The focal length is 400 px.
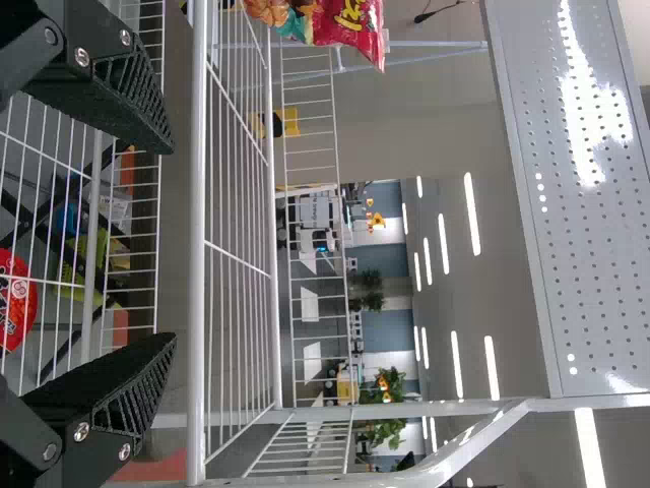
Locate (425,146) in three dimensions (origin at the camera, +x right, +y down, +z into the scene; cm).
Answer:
(47.5, -47.2, 198.9)

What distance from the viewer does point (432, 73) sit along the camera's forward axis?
5.512ft

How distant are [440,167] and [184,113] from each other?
1.917m

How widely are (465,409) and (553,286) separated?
19.6 cm

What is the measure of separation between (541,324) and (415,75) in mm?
1430

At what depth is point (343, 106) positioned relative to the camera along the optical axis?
169.9cm

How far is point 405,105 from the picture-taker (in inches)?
65.65

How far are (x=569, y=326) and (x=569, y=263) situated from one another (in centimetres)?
8.2

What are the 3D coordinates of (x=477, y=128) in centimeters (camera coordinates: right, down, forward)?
(68.4, -52.3, 184.0)

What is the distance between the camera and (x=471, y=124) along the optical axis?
179.7 centimetres

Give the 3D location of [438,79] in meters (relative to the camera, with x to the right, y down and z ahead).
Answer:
(0.456, -0.680, 1.671)

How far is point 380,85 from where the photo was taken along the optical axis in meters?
1.694

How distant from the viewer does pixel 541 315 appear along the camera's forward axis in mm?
514

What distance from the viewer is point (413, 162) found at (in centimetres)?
216.3

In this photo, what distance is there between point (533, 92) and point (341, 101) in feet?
3.978

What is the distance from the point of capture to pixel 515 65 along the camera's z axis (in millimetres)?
590

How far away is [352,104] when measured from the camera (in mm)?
1696

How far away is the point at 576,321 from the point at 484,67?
1.459 meters
